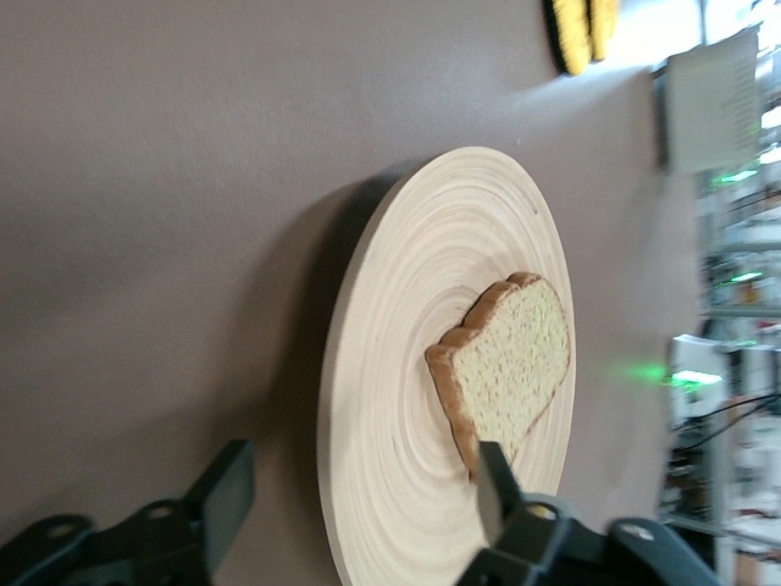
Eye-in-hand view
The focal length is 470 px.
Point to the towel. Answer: Towel not visible.
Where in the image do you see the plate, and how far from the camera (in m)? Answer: column 392, row 318, 0.26 metres
